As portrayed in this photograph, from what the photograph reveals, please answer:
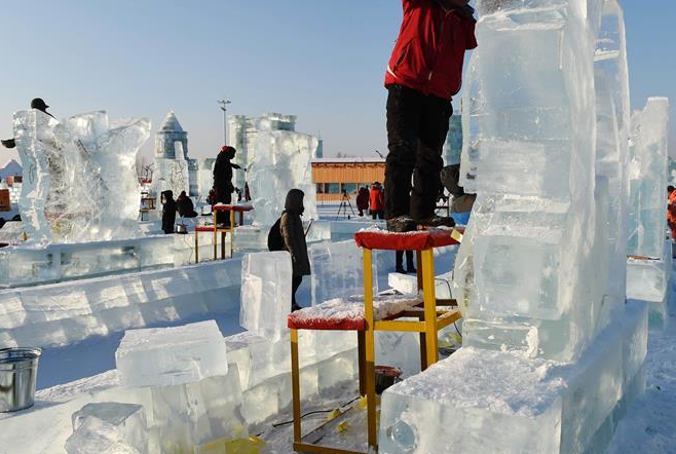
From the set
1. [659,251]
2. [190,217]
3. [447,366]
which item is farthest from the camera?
[190,217]

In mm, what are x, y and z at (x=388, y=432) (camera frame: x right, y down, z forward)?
(174, 703, 2221)

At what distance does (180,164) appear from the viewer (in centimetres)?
2588

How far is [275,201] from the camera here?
1215 cm

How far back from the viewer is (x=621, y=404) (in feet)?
11.3

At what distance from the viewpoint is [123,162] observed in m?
10.3

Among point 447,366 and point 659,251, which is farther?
point 659,251

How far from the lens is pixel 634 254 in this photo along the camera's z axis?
756 cm

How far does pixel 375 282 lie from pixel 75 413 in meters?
5.05

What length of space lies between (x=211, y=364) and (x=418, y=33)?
82.5 inches

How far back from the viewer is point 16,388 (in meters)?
2.88

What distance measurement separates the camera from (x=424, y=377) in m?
2.37

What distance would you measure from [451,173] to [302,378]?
1968mm

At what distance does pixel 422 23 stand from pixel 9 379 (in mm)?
2634

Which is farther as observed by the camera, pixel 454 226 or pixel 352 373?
pixel 352 373

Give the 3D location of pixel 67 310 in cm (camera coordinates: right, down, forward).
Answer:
(-252, 78, 597)

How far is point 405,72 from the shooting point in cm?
339

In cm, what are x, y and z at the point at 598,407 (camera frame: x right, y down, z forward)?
(114, 79, 284)

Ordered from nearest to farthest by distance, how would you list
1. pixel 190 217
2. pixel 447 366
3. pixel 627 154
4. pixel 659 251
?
pixel 447 366
pixel 627 154
pixel 659 251
pixel 190 217

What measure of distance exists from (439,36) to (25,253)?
651cm

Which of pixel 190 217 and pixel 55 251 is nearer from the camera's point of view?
pixel 55 251

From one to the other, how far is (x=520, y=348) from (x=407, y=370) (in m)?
2.63

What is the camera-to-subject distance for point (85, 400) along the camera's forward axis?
3.13 m
